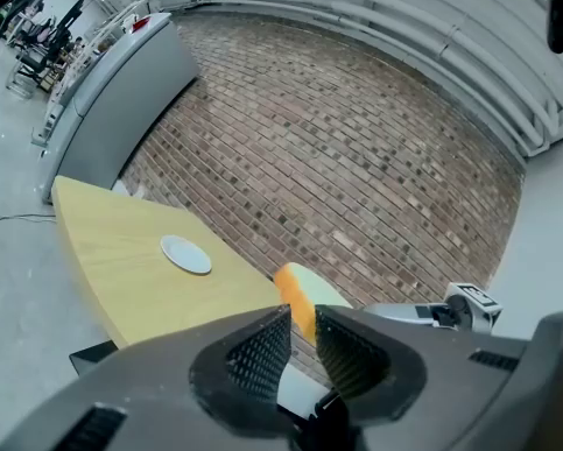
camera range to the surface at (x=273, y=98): 41.8 inches
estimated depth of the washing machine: no washing machine visible
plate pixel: (x=184, y=256)
